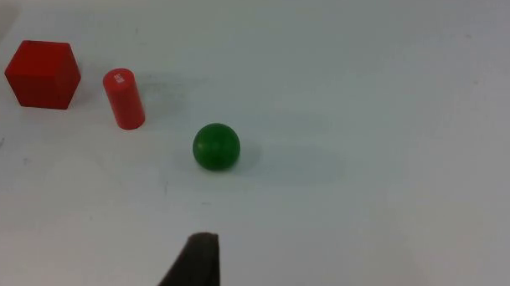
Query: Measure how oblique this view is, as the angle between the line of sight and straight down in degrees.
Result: 39°
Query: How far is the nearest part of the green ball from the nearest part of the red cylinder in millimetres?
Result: 72 millimetres
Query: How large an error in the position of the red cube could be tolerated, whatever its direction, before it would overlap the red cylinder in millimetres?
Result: 57 millimetres
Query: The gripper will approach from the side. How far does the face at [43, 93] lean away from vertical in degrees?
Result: 2°
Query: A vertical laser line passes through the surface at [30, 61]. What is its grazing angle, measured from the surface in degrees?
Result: 88°
